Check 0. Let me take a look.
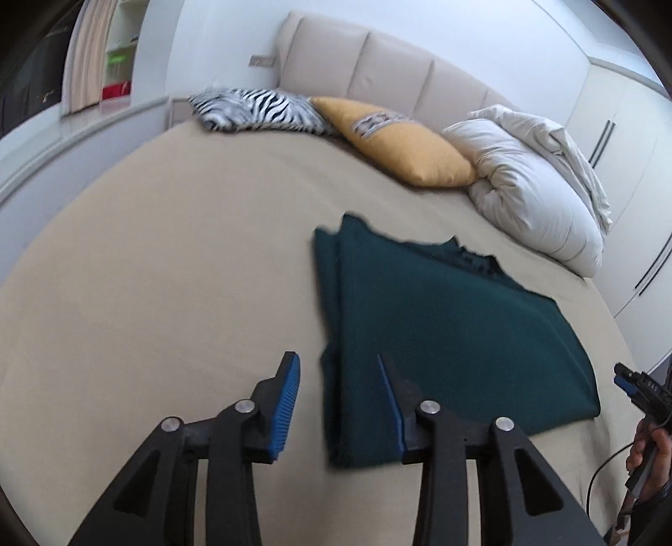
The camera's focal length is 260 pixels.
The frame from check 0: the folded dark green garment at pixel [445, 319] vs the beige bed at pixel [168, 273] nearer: The beige bed.
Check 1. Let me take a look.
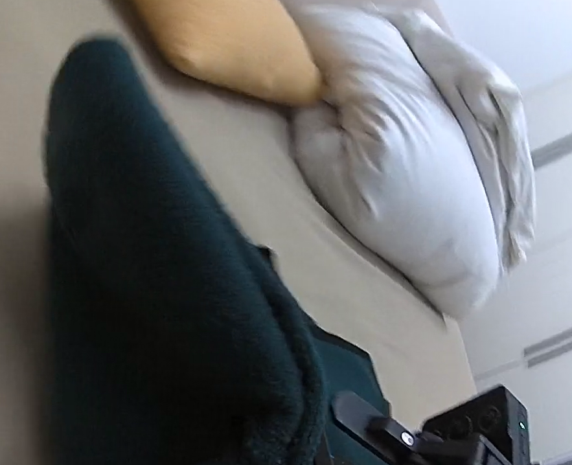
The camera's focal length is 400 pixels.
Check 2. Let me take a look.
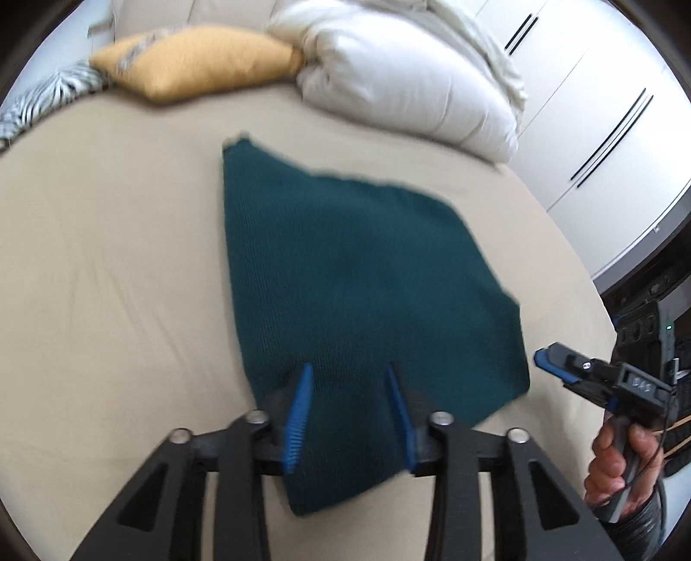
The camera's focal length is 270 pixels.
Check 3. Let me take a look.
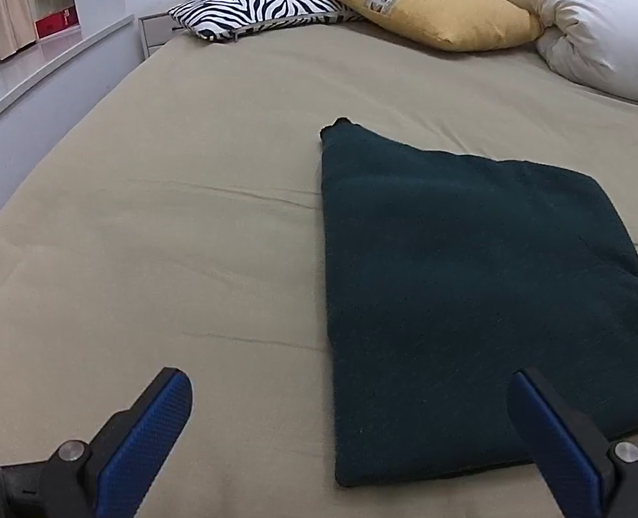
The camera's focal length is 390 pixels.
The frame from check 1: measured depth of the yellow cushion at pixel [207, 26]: 38cm.
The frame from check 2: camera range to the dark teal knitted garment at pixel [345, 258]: 18cm.
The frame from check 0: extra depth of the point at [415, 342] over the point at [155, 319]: 6cm.
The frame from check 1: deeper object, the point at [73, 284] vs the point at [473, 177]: The point at [473, 177].
